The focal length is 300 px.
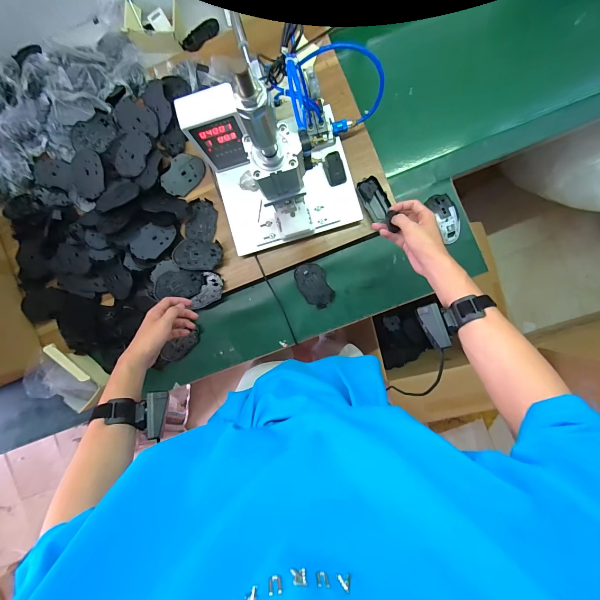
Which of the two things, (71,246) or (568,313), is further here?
(568,313)

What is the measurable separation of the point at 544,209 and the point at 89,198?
65.93 inches

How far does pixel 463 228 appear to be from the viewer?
2.310 feet

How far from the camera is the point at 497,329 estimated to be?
39.2 cm

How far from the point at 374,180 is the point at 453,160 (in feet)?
0.694

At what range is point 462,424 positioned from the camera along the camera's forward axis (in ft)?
4.629

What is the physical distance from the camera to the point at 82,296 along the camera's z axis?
2.443 feet

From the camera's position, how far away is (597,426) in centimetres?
28.8

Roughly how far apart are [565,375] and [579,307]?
0.403 metres

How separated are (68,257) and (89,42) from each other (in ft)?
1.979

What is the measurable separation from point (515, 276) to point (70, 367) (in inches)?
68.10

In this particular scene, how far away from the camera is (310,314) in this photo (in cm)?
74.7

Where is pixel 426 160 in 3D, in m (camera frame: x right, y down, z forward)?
(0.307, -0.340, 0.735)

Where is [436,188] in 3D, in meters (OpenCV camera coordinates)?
(0.324, -0.266, 0.718)

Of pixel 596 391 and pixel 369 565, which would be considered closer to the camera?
pixel 369 565

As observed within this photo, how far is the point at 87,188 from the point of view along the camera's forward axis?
745 millimetres

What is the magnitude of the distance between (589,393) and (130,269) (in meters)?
1.489

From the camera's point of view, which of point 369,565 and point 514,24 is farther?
point 514,24

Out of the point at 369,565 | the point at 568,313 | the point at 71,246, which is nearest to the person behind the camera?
the point at 369,565

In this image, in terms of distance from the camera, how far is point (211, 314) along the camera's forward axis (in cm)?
76.2

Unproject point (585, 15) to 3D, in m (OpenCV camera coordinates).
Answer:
(0.672, -0.669, 0.708)

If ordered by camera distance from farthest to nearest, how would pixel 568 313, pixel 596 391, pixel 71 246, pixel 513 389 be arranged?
pixel 568 313 > pixel 596 391 > pixel 71 246 > pixel 513 389

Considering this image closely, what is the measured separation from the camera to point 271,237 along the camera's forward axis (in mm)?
699
